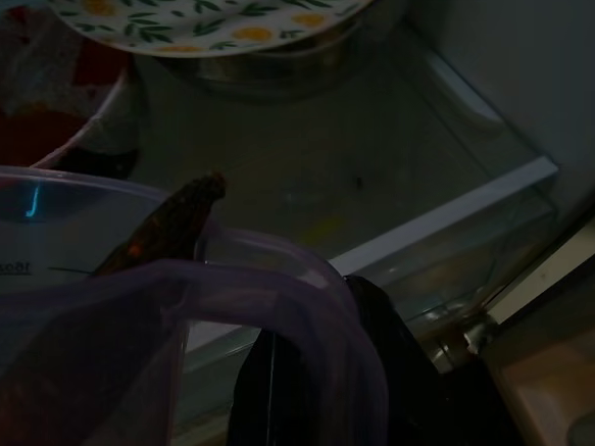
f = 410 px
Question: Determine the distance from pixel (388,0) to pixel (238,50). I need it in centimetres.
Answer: 7.9

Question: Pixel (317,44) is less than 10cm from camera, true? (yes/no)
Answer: No

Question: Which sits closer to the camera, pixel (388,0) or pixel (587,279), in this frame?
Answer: pixel (388,0)

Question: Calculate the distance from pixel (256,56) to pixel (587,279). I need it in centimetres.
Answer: 22.9

